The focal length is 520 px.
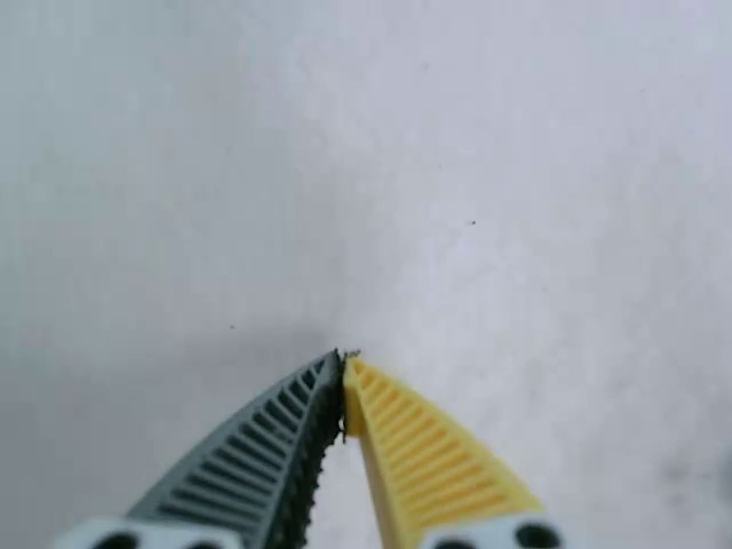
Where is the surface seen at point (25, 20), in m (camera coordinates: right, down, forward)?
(-0.095, -0.071, 0.142)

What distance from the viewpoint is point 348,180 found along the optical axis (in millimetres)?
145

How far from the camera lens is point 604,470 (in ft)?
0.47

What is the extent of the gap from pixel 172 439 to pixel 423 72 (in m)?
0.12

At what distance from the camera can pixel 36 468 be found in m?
0.13

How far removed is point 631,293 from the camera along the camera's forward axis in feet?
0.48

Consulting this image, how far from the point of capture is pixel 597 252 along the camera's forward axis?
0.15 meters

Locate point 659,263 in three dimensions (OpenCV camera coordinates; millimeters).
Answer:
(84, -4, 149)

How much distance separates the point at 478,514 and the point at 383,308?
6.7 centimetres

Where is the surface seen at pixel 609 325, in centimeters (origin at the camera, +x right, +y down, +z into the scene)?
(6.8, 1.4, 14.6)

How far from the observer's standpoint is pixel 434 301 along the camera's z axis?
0.470 feet

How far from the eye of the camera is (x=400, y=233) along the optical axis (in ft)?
0.47

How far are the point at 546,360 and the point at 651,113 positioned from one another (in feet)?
0.26

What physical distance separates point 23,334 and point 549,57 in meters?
0.16

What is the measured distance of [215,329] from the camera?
13.8 cm

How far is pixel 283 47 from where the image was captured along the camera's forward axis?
0.15m

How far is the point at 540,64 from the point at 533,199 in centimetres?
4.0

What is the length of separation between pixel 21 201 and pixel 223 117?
0.06 metres
